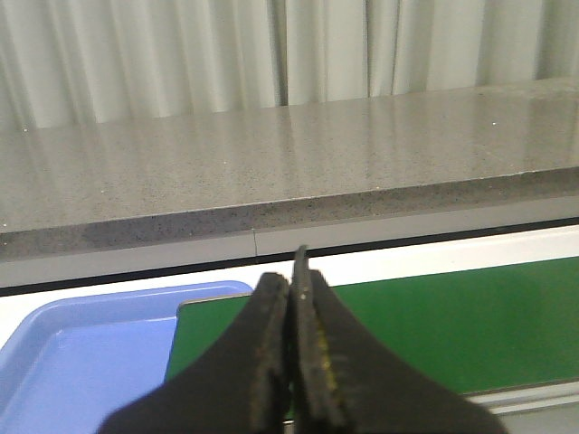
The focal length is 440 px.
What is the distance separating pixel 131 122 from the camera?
114.9 centimetres

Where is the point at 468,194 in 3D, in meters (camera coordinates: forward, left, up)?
(0.623, -0.249, 0.003)

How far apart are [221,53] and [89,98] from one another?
35.9 centimetres

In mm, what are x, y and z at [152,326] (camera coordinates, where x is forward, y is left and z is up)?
(519, 160, -151)

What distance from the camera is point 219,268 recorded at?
64.0 centimetres

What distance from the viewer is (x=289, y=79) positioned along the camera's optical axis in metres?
1.186

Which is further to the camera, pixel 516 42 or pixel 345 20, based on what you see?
pixel 516 42

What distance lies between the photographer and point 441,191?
61.7 cm

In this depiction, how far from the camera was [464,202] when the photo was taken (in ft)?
2.059

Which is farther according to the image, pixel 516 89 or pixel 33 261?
pixel 516 89

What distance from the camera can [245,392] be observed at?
62 mm

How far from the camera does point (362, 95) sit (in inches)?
48.04

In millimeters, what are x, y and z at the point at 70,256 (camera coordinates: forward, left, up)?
(604, 298, -80)

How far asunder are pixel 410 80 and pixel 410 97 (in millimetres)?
71

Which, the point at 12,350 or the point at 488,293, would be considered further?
the point at 12,350

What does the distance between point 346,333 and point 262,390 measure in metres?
0.020

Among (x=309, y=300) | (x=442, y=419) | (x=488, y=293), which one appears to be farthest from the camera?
(x=488, y=293)

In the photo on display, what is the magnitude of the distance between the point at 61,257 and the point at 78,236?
43mm

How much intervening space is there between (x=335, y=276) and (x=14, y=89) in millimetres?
964

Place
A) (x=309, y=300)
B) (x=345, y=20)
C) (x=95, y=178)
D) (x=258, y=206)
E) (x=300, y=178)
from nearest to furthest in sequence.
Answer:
(x=309, y=300) < (x=258, y=206) < (x=300, y=178) < (x=95, y=178) < (x=345, y=20)

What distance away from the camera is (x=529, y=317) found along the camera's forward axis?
0.387m

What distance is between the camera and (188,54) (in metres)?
1.122

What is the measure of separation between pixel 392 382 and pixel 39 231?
0.619 meters
